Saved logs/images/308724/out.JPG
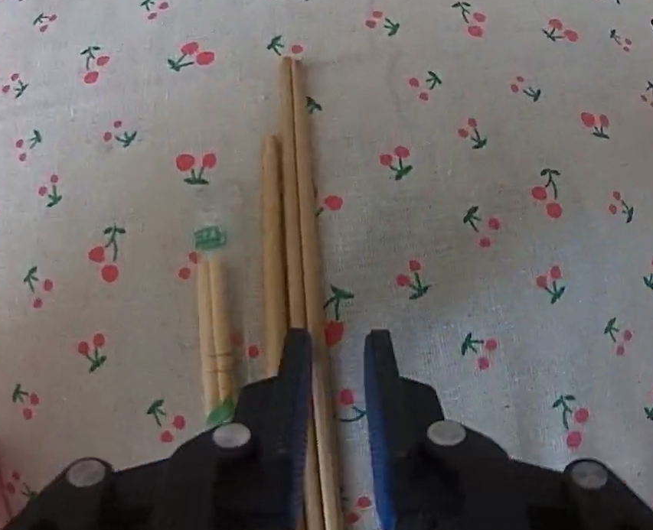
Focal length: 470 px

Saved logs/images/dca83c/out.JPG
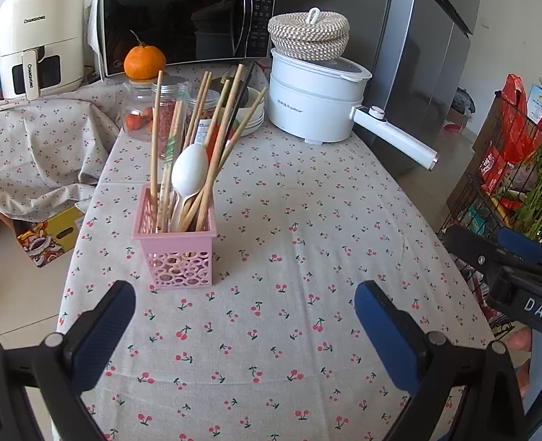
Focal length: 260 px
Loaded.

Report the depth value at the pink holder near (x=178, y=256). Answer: 24.2 cm.
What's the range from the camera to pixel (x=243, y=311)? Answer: 28.2 cm.
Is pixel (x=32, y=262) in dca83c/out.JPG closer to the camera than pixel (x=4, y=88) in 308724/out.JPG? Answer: No.
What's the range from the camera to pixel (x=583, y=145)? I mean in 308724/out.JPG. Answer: 15.2 cm.
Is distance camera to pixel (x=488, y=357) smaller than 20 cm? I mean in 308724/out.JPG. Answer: Yes.
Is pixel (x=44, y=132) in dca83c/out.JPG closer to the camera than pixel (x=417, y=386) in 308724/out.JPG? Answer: No.
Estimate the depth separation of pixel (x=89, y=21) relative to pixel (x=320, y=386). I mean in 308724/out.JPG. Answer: 2.4 cm.
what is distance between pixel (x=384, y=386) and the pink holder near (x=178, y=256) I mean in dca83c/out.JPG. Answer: 26.8 cm.
